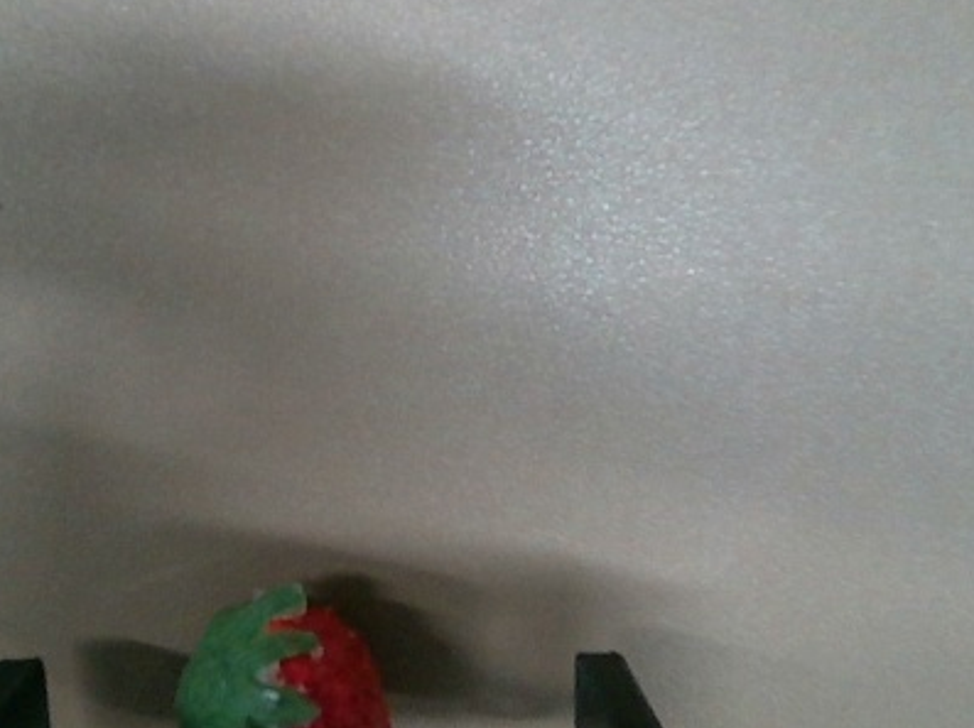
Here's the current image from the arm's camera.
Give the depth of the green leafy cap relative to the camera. around 13.7 cm
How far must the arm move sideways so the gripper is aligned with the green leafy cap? left 1.0 cm
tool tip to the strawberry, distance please around 2.8 cm
